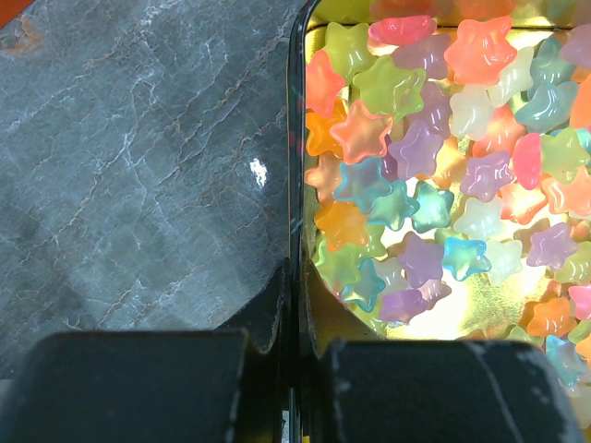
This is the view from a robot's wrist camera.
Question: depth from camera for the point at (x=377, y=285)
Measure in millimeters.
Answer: It's roughly 153 mm from the lens.

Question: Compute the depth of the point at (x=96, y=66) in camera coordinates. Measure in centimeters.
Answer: It's roughly 15.0 cm from the lens.

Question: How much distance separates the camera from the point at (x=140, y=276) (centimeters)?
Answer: The point at (x=140, y=276) sits about 18.0 cm away.

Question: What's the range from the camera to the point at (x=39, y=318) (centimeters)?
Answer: About 18.9 cm from the camera.

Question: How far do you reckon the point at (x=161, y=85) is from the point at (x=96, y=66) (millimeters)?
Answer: Estimated: 28 mm.

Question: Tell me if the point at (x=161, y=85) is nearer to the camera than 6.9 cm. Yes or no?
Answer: no

